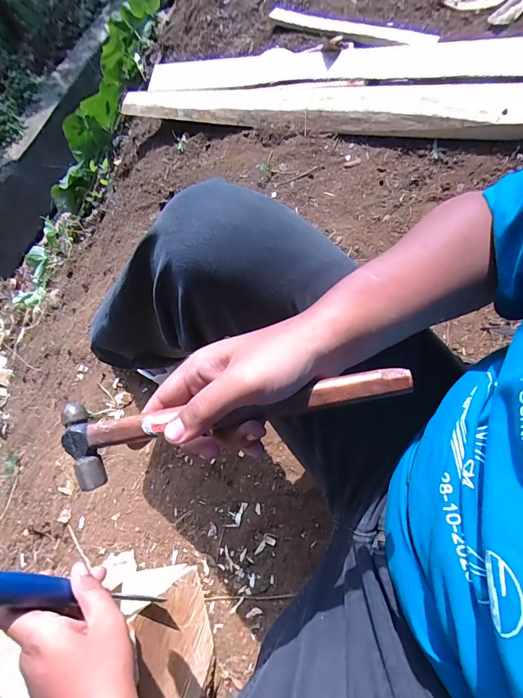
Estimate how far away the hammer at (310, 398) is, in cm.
24.9
